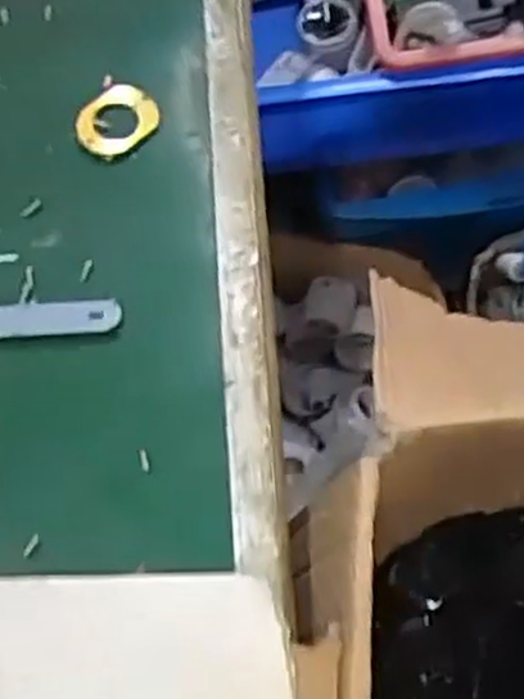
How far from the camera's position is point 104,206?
464 mm

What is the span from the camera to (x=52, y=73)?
49.5cm

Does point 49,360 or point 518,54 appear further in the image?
point 518,54

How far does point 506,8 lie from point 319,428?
1.517 ft

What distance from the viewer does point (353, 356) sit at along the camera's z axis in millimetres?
1075

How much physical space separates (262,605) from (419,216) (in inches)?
24.32

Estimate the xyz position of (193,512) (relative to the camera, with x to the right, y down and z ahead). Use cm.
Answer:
(-2.7, 6.5, 39.8)

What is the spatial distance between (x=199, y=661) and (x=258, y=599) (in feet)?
0.101

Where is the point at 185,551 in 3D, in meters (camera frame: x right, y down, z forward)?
(-0.030, 0.079, 0.387)

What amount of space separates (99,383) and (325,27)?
24.38 inches

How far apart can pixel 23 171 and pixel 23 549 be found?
18.3cm

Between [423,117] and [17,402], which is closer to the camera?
[17,402]

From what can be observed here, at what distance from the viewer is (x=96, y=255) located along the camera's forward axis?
1.485 ft

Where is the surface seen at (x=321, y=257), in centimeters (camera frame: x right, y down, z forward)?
(6.2, -9.5, 101.6)

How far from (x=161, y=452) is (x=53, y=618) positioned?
7.7cm

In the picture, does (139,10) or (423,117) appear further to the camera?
(423,117)

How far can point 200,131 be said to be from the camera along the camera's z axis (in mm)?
481

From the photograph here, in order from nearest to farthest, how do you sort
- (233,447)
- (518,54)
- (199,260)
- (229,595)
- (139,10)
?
(229,595) < (233,447) < (199,260) < (139,10) < (518,54)

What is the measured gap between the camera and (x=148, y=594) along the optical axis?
14.89 inches

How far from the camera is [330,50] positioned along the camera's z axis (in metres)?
0.947

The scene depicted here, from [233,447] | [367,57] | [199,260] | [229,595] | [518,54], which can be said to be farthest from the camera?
[367,57]

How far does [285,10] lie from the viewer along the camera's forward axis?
99.7 cm

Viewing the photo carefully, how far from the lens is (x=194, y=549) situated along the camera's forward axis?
1.272 feet
